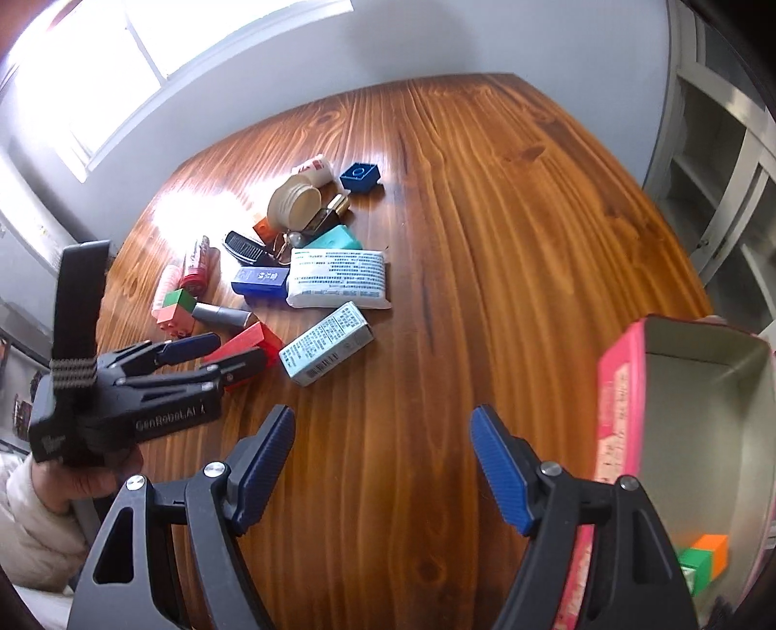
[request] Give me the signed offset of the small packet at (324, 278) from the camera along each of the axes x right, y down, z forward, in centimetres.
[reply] (-4.3, -3.9, 21.8)
